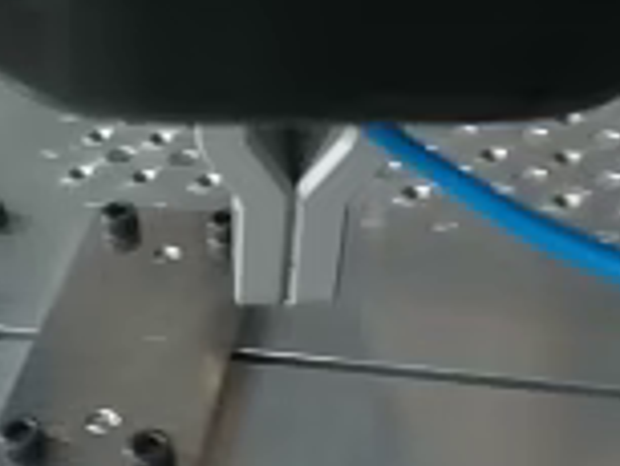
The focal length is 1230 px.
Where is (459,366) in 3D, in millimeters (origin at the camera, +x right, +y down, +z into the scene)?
(35, 31, 294)

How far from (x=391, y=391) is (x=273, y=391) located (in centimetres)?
2.7

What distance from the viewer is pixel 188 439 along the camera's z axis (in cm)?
27.5

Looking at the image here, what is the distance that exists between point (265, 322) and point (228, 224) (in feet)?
0.10

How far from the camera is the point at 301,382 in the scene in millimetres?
293

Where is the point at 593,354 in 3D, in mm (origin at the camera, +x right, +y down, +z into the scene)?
(66, 28, 295)

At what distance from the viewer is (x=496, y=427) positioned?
0.917 ft

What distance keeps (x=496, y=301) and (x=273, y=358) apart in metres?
0.06

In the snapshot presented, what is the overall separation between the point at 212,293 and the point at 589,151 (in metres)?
0.12

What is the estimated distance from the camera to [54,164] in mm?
368

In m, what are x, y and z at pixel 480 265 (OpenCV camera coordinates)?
(0.044, 0.008, 0.323)

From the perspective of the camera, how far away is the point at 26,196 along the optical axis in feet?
1.17

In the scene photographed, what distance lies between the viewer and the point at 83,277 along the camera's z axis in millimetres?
319

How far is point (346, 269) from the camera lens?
0.32 m

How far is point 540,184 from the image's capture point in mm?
348

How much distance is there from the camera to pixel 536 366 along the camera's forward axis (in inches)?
11.54

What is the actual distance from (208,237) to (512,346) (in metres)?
0.09
